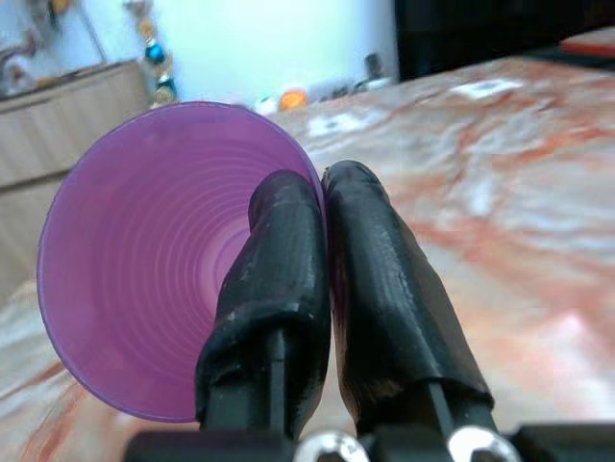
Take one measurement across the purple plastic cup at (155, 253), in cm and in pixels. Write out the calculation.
Actual size ≈ 7.7 cm
Opposite edges: (79, 380), (244, 109)
Apparent size = √((244 - 79)² + (380 - 109)²) = 317 px
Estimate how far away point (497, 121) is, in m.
0.561
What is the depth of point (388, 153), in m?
0.547
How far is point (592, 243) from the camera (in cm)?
29.7
